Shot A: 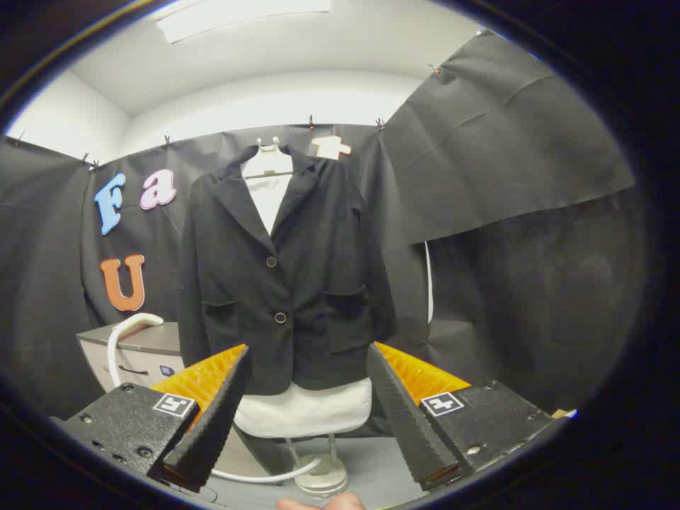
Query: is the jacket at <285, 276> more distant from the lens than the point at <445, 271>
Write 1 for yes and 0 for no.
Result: 0
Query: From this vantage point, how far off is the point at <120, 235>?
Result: Depth: 722 mm.
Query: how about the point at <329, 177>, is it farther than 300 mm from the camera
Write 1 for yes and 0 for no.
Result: 1
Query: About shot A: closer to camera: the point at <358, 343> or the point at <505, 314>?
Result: The nearer one is the point at <358, 343>.
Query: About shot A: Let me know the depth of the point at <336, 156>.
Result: That's 1023 mm.
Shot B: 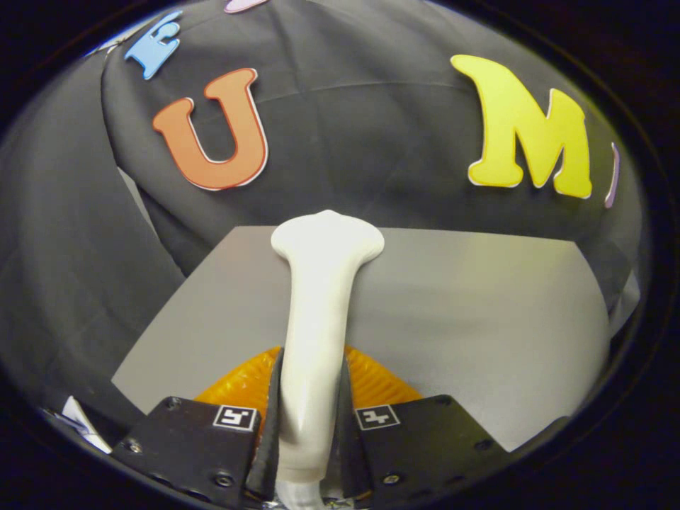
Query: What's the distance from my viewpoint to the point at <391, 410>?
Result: Its depth is about 62 mm.
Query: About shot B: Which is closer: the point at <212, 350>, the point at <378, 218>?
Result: The nearer one is the point at <212, 350>.
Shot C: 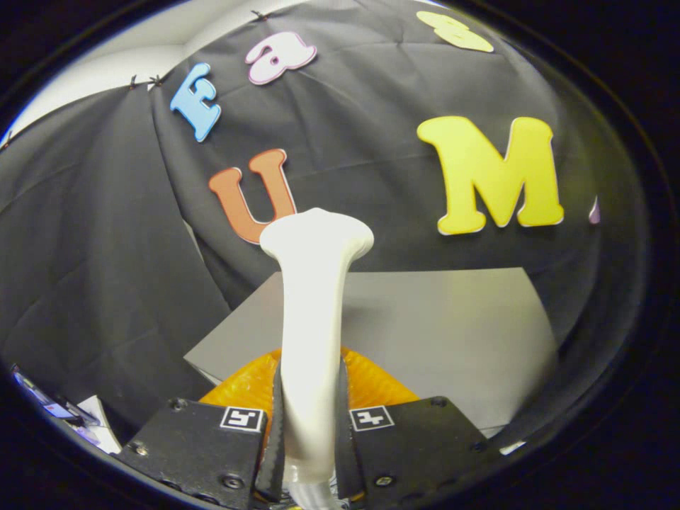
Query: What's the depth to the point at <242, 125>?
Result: 476 mm or so.
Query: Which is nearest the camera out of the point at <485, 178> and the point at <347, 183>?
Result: It looks like the point at <485, 178> is nearer.
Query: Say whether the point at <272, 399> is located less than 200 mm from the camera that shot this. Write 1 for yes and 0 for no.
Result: 1
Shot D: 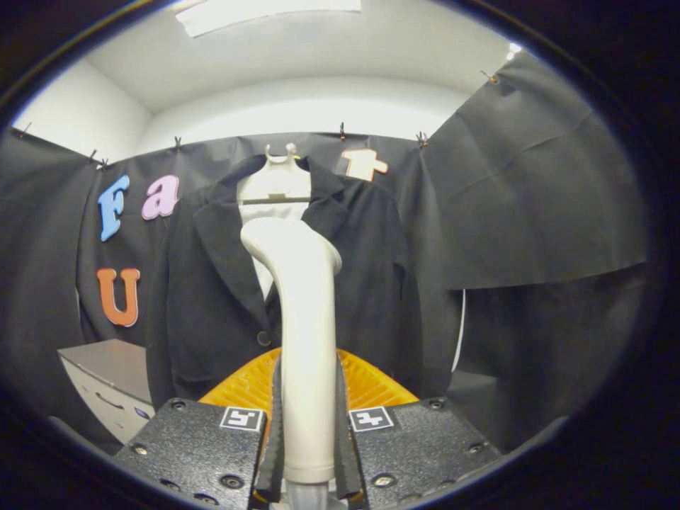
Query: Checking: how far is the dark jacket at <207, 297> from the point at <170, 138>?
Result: ~1481 mm
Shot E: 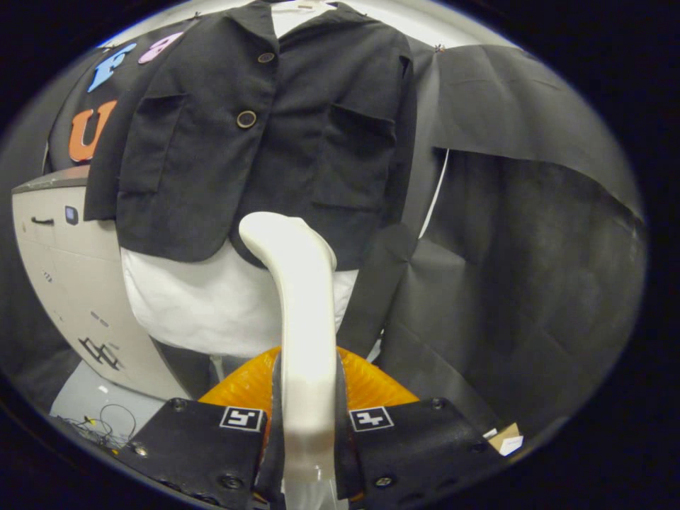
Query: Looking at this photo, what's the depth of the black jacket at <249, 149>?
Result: I'd estimate 198 mm.
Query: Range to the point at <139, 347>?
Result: The camera is 341 mm from the point at <139, 347>.
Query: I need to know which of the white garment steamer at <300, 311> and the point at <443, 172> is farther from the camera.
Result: The farther one is the point at <443, 172>.
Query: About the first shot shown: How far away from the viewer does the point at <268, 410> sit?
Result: I'd estimate 353 mm.
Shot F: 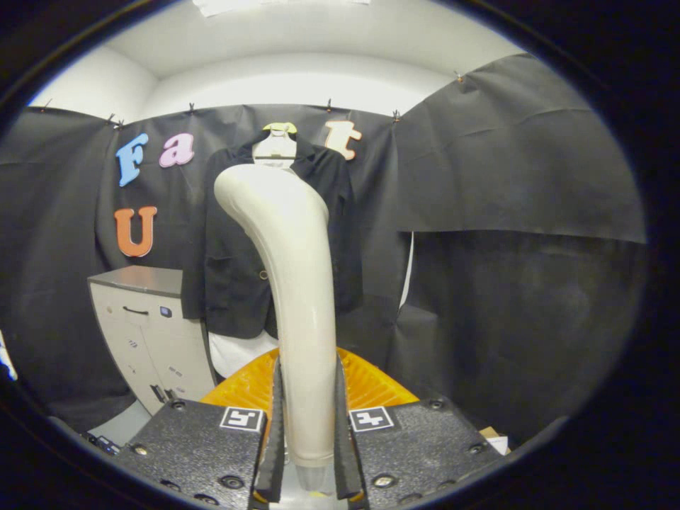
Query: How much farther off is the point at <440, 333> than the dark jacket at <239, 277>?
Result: 343 mm.
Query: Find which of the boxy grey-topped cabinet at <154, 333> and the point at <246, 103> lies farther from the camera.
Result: That's the point at <246, 103>.
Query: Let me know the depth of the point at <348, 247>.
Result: Approximately 638 mm.
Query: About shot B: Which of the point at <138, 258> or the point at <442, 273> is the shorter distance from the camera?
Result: Should be the point at <442, 273>.
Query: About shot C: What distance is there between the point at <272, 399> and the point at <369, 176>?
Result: Roughly 495 mm.
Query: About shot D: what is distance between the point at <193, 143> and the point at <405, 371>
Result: About 1211 mm apart.
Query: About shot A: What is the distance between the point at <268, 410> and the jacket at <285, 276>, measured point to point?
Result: roughly 327 mm
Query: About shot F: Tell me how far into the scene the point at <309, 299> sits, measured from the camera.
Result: Around 116 mm.
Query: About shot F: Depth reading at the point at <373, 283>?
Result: That's 1136 mm.
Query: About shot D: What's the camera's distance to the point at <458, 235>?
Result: 746 mm.
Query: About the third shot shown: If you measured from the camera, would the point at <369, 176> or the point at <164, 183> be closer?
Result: The point at <369, 176>, I think.
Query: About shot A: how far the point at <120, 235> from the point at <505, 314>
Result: I get 1619 mm.
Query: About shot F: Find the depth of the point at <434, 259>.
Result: 943 mm or so.
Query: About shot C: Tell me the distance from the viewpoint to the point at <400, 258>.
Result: Around 556 mm.
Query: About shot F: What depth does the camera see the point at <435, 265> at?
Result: Estimated at 938 mm.
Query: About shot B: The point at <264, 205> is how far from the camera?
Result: I'd say 429 mm.
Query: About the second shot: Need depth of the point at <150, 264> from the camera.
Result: Approximately 527 mm.
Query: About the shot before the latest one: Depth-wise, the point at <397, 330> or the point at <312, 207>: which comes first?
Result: The point at <312, 207> is in front.
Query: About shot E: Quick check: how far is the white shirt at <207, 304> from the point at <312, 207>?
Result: I'd say 190 mm.
